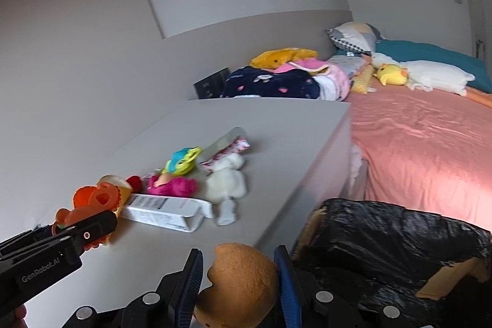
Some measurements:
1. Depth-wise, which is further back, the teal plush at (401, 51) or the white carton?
That's the teal plush.
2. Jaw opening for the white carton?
I'd say 3.6 cm.
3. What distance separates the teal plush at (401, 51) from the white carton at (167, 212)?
Close to 185.4 cm.
